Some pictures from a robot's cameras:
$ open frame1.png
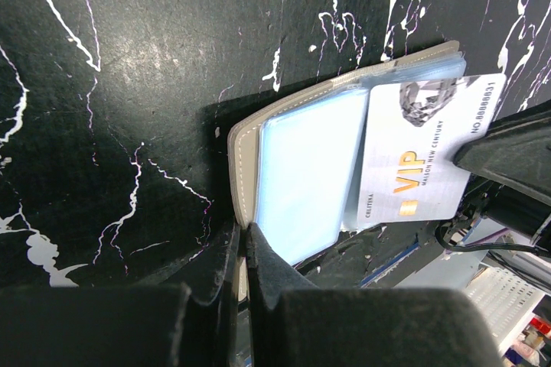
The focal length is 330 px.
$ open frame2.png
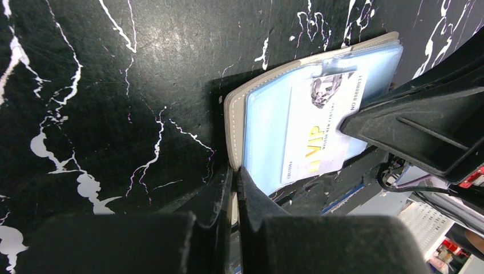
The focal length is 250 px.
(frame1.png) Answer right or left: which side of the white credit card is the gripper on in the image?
left

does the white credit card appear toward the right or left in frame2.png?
right

